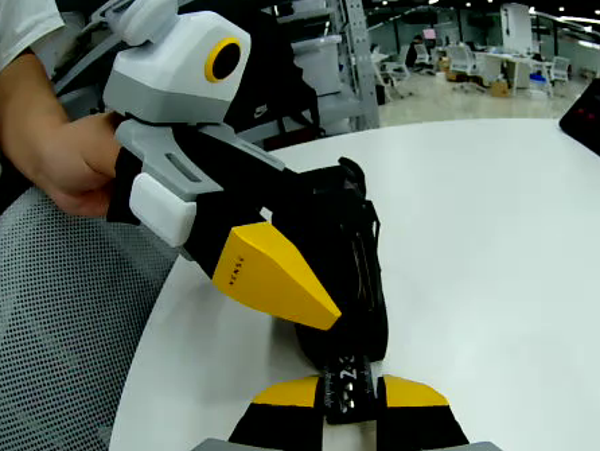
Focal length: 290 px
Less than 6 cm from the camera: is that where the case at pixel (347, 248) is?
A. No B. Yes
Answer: A
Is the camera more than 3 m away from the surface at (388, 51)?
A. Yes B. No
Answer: A
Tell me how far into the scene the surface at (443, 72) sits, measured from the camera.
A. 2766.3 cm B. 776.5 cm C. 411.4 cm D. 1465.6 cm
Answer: C
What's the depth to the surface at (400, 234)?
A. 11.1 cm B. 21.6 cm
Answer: B
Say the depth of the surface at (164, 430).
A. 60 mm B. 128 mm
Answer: B
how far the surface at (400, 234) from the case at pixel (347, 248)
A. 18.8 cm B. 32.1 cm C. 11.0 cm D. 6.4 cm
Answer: C
